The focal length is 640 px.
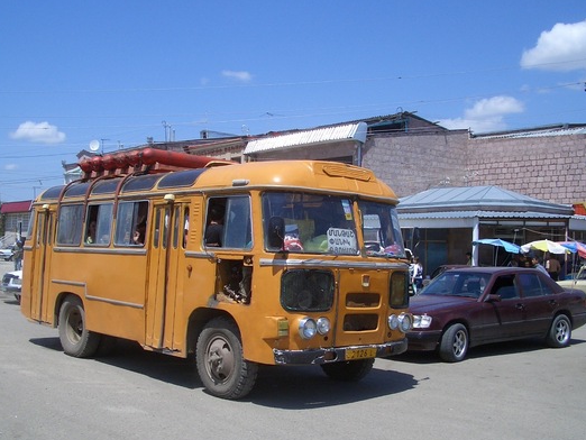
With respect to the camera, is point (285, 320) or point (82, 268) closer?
point (285, 320)

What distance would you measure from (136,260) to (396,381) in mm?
4118

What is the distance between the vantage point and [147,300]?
28.7 feet

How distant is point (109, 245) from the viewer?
963cm

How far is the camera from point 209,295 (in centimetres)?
772

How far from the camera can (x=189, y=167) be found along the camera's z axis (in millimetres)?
10080

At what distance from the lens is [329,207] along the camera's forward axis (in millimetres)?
7681

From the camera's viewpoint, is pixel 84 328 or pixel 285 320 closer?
pixel 285 320

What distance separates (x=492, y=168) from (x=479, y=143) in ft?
5.22

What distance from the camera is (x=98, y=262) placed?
388 inches

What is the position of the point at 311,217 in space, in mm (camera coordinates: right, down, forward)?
(217, -33, 7503)

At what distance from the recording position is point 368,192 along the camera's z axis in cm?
816

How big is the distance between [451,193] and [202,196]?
22319mm

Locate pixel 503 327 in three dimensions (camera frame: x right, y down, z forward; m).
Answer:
(3.79, 1.93, 11.52)

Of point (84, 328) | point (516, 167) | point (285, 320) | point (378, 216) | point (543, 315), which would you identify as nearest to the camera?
point (285, 320)

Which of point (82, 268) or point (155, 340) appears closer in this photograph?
point (155, 340)

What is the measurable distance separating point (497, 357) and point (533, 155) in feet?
76.4

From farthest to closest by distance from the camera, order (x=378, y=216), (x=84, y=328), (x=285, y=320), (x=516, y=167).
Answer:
1. (x=516, y=167)
2. (x=84, y=328)
3. (x=378, y=216)
4. (x=285, y=320)

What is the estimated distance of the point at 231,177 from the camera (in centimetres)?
774

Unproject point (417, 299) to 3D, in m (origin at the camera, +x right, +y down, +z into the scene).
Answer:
(2.30, 1.47, 11.86)

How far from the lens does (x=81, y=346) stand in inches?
403

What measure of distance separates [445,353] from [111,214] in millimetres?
5896

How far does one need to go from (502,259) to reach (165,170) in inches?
819
